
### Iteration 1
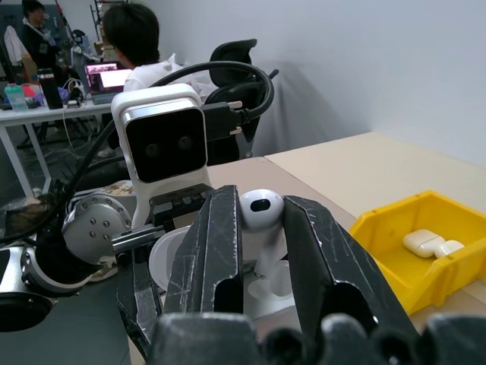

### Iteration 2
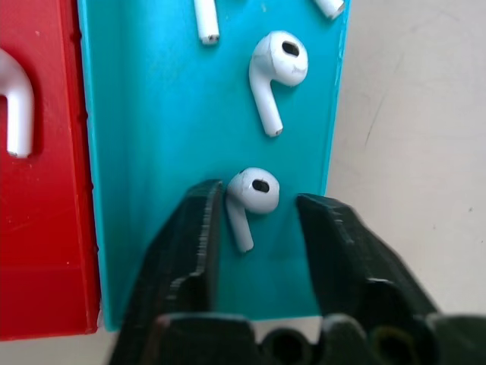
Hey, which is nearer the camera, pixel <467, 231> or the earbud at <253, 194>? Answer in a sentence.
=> It looks like the earbud at <253, 194> is nearer.
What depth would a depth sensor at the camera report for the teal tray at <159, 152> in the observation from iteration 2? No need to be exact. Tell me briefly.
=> Roughly 4 inches.
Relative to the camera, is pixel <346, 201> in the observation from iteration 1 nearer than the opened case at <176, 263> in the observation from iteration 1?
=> no
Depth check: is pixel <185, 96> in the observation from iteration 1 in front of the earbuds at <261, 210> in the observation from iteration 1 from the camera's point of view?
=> no
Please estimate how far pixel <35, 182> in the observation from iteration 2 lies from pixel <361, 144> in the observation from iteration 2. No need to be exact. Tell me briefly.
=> About 5 inches.
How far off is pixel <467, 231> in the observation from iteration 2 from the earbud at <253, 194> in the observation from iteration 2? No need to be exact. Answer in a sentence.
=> The distance is about 4 inches.
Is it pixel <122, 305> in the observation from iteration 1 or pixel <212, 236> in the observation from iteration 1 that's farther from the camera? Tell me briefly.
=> Looks like pixel <122, 305> in the observation from iteration 1.
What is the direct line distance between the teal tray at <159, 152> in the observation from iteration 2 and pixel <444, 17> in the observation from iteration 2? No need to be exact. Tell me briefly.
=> Looks like 5 inches.
